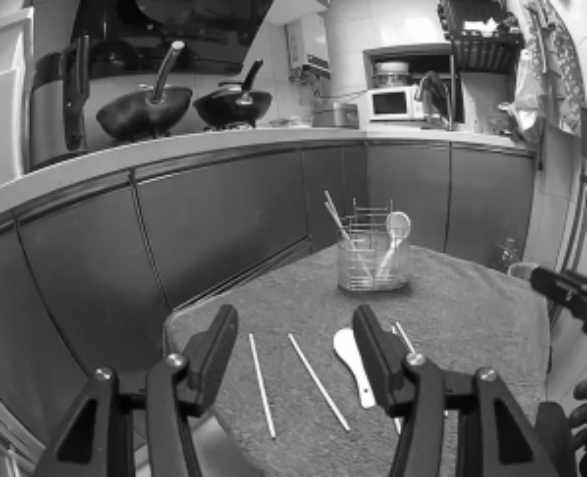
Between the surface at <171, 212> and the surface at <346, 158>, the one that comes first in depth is the surface at <171, 212>.
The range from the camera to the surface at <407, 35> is one hundred twenty-seven centimetres.
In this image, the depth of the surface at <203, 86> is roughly one hundred four centimetres.
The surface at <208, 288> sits sixty-one centimetres from the camera.
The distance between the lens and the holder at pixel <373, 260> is forty-six centimetres.
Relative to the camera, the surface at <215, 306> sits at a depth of forty-seven centimetres.
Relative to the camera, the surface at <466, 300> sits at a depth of forty-one centimetres.
